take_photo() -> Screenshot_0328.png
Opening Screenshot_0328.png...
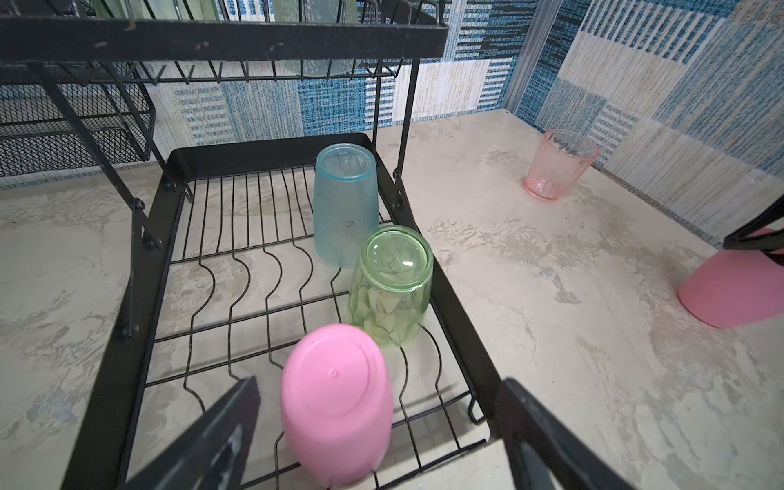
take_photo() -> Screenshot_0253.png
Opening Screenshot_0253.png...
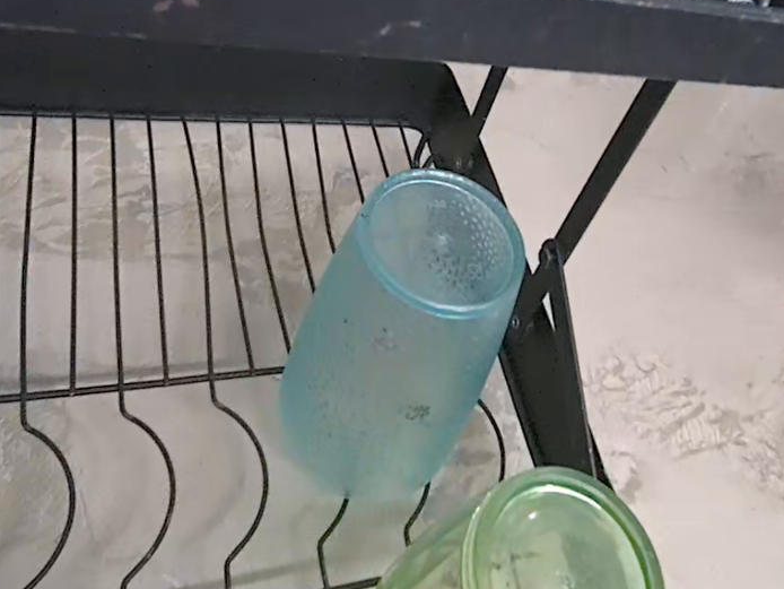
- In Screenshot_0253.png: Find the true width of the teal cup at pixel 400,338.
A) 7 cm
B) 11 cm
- A
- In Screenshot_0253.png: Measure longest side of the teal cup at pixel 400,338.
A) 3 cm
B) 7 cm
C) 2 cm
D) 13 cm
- D
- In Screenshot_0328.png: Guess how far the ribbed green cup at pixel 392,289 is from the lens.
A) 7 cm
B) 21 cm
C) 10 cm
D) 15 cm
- B
